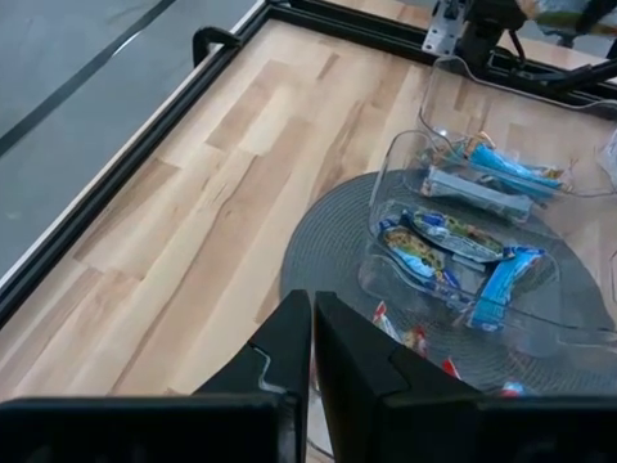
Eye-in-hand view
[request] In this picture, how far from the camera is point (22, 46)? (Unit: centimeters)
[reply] About 191.5 centimeters
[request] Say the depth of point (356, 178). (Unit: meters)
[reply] About 0.566 meters
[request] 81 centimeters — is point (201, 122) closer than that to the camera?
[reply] Yep
